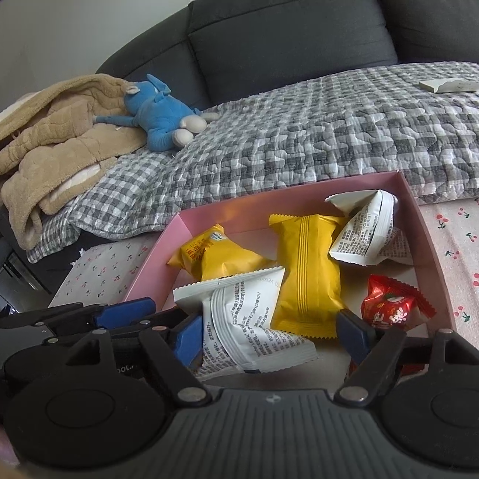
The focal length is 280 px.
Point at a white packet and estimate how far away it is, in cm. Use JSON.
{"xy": [245, 324], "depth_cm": 13.0}
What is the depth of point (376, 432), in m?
0.042
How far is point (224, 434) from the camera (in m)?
0.044
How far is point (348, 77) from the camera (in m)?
0.503
